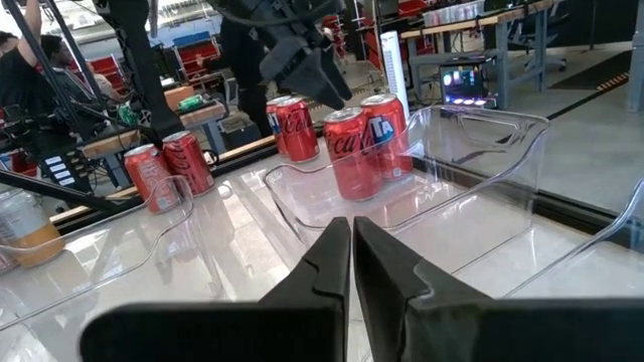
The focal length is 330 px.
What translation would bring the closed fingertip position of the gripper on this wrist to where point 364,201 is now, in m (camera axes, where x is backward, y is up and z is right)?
(-0.356, -0.013, 0.053)

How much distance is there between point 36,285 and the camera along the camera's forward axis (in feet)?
1.583

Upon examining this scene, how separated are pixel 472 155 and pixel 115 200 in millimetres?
690

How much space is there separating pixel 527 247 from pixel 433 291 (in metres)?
0.308

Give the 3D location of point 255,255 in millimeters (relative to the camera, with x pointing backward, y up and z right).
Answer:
(-412, -97, -82)

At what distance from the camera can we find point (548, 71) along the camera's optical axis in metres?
3.991

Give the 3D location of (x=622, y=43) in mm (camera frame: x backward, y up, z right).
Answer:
(-4110, 1716, 3834)

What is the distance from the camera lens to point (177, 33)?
159.12 inches

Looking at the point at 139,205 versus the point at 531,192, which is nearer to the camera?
the point at 531,192

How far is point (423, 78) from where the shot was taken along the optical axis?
4675 millimetres

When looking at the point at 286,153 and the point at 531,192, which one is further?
the point at 286,153

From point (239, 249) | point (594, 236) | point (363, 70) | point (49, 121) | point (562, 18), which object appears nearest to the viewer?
point (594, 236)

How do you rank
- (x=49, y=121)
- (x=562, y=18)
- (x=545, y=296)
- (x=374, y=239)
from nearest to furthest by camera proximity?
(x=374, y=239)
(x=545, y=296)
(x=49, y=121)
(x=562, y=18)

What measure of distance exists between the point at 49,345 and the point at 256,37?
42.1 centimetres

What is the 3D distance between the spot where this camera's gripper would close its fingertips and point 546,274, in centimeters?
25.6

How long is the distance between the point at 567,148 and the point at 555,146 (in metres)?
0.077

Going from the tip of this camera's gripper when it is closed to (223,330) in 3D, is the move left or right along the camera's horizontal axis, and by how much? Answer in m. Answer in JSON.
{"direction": "left", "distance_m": 0.021}

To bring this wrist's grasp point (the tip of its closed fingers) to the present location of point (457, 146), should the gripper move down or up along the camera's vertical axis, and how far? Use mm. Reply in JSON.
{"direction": "up", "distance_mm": 62}

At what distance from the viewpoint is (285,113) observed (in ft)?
2.173

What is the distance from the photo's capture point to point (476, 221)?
364 mm

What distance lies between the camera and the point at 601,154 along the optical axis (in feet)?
6.618

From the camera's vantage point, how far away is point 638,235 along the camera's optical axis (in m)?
0.280

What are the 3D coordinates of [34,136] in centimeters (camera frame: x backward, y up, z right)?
(-196.1, 26.0, -173.3)

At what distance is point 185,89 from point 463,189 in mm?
2614

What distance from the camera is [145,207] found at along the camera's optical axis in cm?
67.7

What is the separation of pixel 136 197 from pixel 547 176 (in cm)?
216.4

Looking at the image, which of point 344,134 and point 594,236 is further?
point 344,134
